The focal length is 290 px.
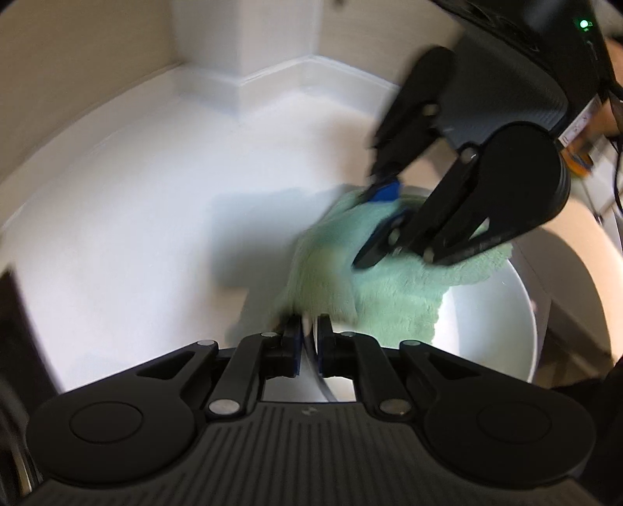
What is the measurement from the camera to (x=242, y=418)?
5.7cm

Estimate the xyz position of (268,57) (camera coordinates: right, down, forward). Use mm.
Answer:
(-69, -321, 379)

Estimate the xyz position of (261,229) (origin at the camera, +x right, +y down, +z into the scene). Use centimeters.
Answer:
(-5.9, -3.5, 33.6)

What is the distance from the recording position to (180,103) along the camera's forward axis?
43.5 cm

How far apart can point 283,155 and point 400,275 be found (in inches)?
11.29

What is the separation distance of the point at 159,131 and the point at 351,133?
1.074ft

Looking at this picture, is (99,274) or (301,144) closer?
(99,274)

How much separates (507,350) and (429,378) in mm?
153

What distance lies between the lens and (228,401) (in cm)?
6.2

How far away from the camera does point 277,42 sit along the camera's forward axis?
354mm

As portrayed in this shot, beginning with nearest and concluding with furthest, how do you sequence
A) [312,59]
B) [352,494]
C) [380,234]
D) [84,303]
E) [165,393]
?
[352,494] < [165,393] < [380,234] < [84,303] < [312,59]

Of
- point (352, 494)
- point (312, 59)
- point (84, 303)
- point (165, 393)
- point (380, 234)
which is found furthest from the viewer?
point (312, 59)

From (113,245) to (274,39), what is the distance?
375mm

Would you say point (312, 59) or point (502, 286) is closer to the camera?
point (502, 286)

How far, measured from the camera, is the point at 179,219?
1.086ft

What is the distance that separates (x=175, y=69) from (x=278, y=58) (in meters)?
0.184

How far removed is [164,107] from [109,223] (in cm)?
26.9

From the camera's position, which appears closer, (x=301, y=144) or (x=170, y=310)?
(x=170, y=310)

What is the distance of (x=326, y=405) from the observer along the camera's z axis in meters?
0.062

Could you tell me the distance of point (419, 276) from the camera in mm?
196

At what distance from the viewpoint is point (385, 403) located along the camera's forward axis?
0.061m

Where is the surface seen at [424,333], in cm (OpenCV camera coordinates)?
(8.5, 5.7, 20.5)

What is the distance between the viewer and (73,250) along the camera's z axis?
28.9cm
